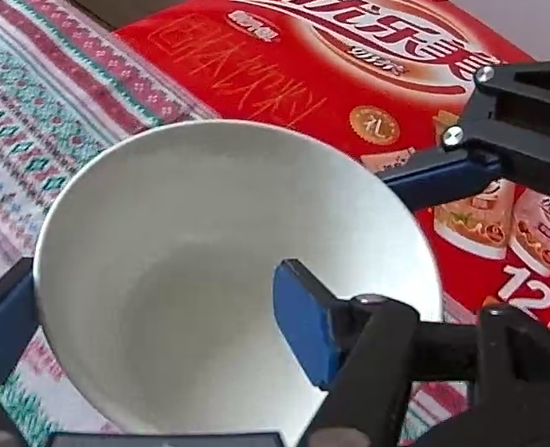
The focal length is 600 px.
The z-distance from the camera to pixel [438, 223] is 39.7 cm.
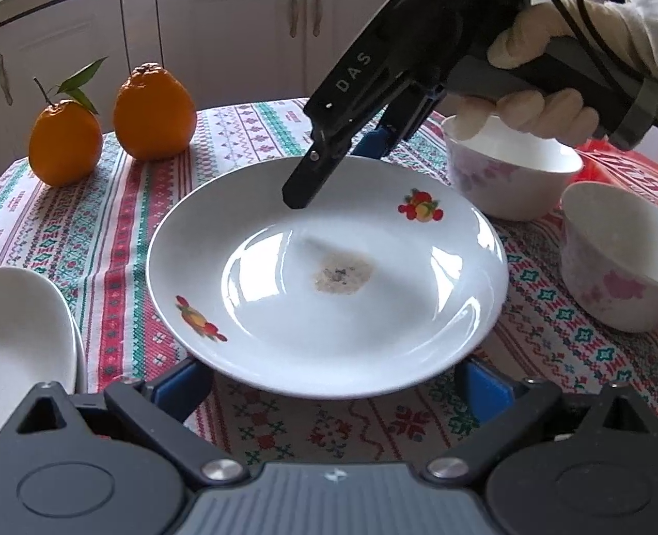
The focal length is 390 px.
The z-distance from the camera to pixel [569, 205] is 19.4 cm.
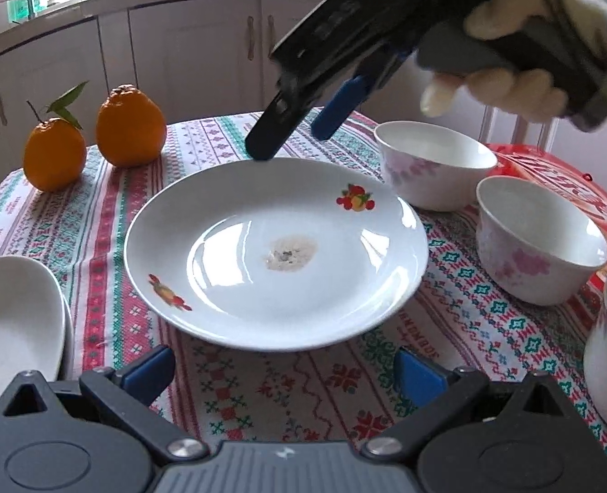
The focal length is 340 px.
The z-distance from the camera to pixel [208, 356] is 16.0 cm.
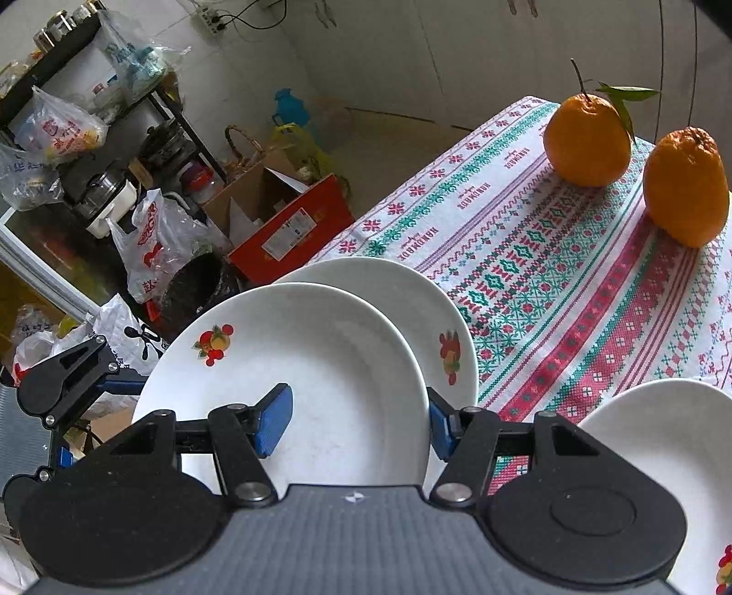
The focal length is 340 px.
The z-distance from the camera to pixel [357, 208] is 116.4 cm.
